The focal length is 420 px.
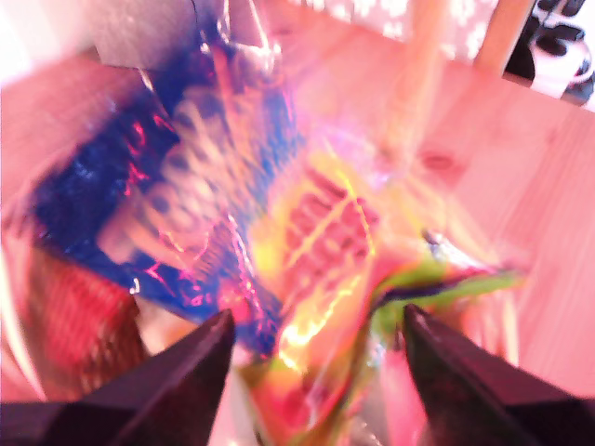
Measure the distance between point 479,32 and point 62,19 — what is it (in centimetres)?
46.3

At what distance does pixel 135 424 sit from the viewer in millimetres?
75

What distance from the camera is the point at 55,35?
45.5 centimetres

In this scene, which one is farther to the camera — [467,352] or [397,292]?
[397,292]

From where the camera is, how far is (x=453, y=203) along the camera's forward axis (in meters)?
0.367

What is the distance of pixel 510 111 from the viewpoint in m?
0.443

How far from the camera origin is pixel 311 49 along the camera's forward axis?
52.0 centimetres

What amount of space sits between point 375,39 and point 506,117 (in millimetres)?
196

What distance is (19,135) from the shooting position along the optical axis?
41.3 centimetres

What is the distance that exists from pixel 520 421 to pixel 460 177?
0.340 metres

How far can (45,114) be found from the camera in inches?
16.94

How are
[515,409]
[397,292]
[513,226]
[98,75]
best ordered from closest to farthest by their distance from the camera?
[515,409] → [397,292] → [513,226] → [98,75]

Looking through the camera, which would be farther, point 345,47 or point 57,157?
point 345,47

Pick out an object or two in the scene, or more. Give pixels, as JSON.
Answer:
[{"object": "blurred glossy bag", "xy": [306, 242]}]

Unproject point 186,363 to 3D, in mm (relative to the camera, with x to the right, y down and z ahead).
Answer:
(-27, 31, 96)

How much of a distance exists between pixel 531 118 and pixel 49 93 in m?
0.507

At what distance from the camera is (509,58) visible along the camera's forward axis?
48.4cm

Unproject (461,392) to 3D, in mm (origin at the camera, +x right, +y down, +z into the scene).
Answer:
(35, 36, 93)
